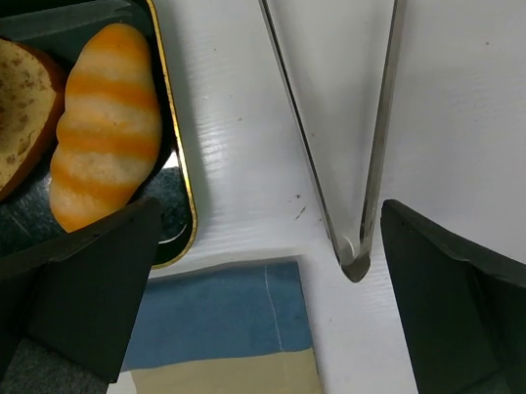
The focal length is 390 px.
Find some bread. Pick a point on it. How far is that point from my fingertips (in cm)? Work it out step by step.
Where the fingertips would meet: pixel (269, 207), depth ≈ 14.9 cm
Bread: pixel (24, 82), depth ≈ 22.0 cm
Forward = object depth − fingertip depth = 22.0 − 14.9 = 7.1 cm
Right of the fingertips ≈ -14.5 cm
Down from the fingertips ≈ -6.3 cm
Distance = √(forward² + right² + down²) = √(7.1² + (-14.5)² + (-6.3)²) = 17.3 cm
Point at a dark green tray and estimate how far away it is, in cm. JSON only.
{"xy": [53, 14], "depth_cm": 23.9}
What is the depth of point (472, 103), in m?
0.251
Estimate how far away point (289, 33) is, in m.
0.245
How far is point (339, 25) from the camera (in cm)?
24.4
